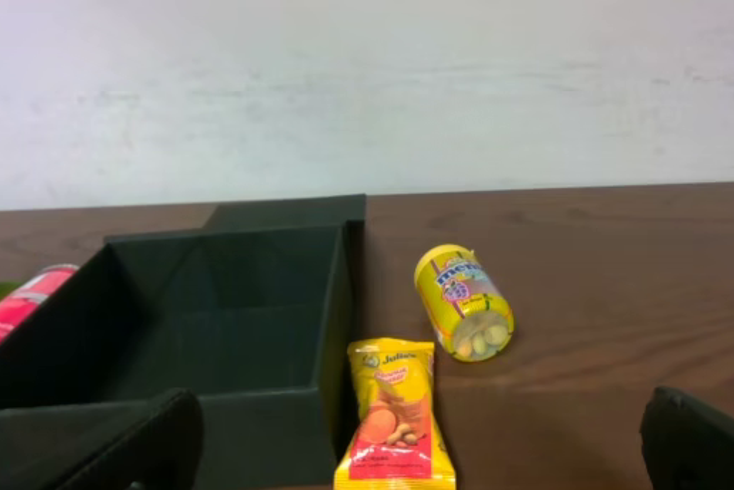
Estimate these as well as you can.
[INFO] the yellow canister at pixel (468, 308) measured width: 5.3 cm
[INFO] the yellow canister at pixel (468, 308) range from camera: 31.2 cm
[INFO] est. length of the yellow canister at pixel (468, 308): 9.5 cm
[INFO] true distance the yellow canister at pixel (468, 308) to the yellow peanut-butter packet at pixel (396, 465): 11.0 cm
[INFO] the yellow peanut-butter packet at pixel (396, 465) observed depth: 24.9 cm
